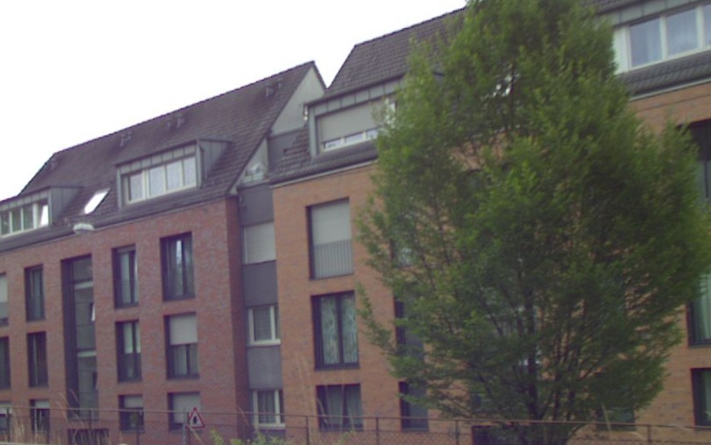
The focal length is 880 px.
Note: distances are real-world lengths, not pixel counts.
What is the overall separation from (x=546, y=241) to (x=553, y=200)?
462 millimetres

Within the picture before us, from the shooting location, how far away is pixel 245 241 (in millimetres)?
30319

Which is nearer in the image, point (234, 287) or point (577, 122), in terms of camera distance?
point (577, 122)

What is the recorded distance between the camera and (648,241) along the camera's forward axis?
11.1 m

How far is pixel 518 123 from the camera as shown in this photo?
429 inches

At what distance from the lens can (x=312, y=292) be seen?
90.5 feet

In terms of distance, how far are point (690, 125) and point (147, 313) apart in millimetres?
23993

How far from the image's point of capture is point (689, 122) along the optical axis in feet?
34.1

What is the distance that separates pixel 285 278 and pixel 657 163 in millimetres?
18821

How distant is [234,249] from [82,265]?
9254 millimetres

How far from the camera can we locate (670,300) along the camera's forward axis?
10422 millimetres

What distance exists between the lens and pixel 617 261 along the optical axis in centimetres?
989

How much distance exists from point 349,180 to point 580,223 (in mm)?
17609

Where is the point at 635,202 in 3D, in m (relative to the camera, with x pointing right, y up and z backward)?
(2.85, 0.16, -10.18)

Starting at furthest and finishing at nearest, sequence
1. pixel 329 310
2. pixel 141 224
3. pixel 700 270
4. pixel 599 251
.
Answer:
1. pixel 141 224
2. pixel 329 310
3. pixel 700 270
4. pixel 599 251

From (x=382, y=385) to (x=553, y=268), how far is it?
1688 centimetres

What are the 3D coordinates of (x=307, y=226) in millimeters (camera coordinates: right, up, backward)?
(-1568, -103, -28091)

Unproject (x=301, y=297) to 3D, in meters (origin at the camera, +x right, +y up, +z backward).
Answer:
(-1.72, -2.26, -27.79)

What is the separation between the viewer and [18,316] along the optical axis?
35.5 metres

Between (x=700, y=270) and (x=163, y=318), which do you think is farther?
(x=163, y=318)

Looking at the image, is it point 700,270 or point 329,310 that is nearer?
point 700,270

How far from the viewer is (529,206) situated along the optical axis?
9518 mm

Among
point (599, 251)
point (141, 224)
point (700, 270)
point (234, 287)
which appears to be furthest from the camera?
point (141, 224)
